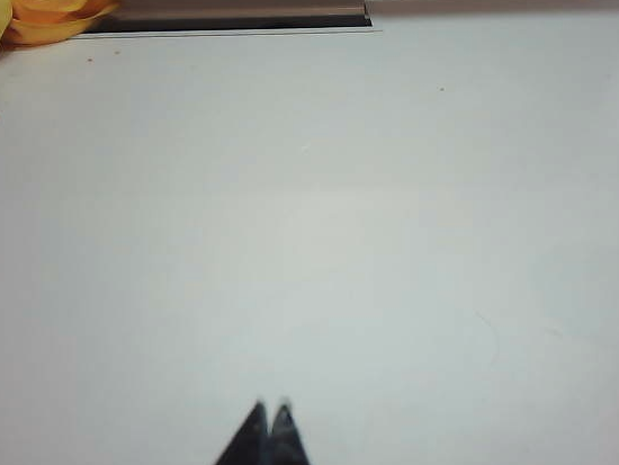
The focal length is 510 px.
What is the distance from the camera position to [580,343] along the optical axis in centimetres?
25.0

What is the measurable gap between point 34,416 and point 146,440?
0.177 feet

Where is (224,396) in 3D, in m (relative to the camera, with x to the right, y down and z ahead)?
(-0.038, 0.074, 0.234)

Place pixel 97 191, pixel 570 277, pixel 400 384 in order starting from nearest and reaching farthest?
pixel 400 384
pixel 570 277
pixel 97 191

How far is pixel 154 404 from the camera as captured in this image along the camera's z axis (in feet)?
0.760

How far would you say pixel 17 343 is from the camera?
26.1cm

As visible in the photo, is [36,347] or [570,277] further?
[570,277]

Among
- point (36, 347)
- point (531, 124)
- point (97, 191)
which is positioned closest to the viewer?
point (36, 347)

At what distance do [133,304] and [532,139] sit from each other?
319 mm

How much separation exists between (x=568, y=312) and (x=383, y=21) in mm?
478

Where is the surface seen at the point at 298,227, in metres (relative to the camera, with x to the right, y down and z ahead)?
(-0.007, -0.003, 0.324)

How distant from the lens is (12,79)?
519 millimetres

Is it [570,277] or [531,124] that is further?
[531,124]

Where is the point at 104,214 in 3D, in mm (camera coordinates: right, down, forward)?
(-136, -12, 342)

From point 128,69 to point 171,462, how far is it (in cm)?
43.7

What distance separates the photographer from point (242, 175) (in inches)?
14.73

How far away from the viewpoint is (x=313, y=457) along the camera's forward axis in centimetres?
21.1

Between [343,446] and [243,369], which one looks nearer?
[343,446]

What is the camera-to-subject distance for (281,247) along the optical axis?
31.1cm

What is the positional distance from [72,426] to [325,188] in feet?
0.682

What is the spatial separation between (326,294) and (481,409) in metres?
0.096

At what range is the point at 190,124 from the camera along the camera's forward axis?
43.6 cm

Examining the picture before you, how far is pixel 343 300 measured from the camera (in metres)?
0.276
